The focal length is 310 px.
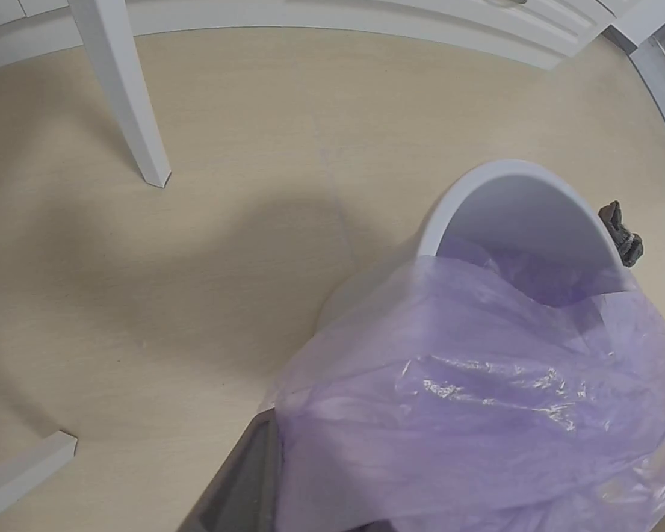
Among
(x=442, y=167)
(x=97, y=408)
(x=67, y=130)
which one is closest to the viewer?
(x=97, y=408)

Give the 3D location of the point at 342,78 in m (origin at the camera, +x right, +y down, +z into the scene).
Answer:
(0.024, -0.303, 0.461)

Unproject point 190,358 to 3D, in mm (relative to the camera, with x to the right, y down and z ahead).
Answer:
(-151, 102, 308)

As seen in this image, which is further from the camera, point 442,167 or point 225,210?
point 442,167

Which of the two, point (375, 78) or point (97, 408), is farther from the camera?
point (375, 78)

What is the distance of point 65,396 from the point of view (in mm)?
251

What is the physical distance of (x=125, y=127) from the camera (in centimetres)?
22.4

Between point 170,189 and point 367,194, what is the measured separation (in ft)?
0.85

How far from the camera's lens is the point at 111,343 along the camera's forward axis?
28.2 centimetres

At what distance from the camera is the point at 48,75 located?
0.992 feet

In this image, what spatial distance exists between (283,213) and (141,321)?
21.0 cm

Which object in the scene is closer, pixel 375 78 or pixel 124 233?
pixel 124 233

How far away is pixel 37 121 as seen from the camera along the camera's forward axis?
28.9 cm

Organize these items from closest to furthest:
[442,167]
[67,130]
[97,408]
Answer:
1. [97,408]
2. [67,130]
3. [442,167]

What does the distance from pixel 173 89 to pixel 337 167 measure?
0.26 m

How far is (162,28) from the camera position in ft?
1.20

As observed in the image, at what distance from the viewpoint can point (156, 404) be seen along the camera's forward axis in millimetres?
285

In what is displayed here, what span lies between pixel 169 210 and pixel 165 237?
3.4 centimetres

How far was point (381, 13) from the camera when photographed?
0.47 metres

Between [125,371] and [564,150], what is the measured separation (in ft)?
3.12

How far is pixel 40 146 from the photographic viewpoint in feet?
0.94

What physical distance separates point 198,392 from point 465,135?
22.71 inches

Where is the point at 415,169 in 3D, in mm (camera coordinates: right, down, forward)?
(129, -146, 463)
